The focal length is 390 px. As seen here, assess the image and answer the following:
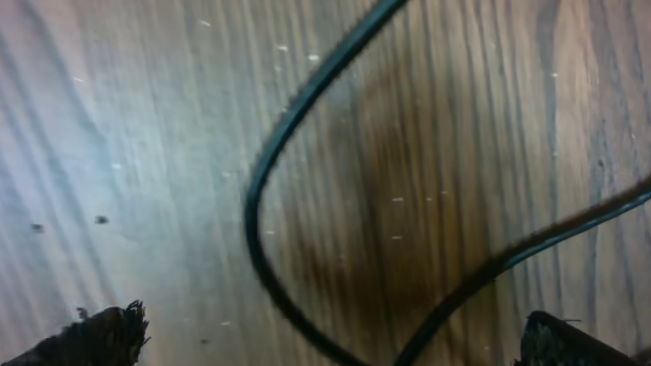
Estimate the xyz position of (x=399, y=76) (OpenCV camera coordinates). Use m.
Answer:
(0.024, -0.034, 0.125)

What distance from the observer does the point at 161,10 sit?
13.3cm

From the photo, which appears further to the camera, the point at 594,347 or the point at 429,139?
the point at 429,139

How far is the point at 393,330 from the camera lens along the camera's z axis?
0.14 m

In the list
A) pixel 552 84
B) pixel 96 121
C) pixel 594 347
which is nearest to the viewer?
pixel 594 347

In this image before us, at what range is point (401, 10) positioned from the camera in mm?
123

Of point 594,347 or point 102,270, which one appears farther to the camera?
point 102,270

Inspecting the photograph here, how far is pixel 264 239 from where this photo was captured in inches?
5.42

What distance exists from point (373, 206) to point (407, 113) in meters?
0.03

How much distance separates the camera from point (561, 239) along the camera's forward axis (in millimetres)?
124

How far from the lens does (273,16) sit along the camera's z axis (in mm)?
128

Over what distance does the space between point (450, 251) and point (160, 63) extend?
117mm

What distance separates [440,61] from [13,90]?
0.15m

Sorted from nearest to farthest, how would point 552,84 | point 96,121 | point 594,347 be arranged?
point 594,347, point 552,84, point 96,121

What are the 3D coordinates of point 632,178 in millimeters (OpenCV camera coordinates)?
(96, -1, 119)

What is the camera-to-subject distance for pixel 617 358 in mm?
69

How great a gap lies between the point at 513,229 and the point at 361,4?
8.7 centimetres

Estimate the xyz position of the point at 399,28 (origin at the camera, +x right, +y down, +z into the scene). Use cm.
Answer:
(2.3, -4.9, 12.4)

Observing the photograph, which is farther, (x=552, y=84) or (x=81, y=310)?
(x=81, y=310)

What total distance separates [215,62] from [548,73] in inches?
4.20

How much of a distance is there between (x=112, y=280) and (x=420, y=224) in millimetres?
115

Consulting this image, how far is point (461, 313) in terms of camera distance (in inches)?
5.18

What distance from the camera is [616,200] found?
12.1cm
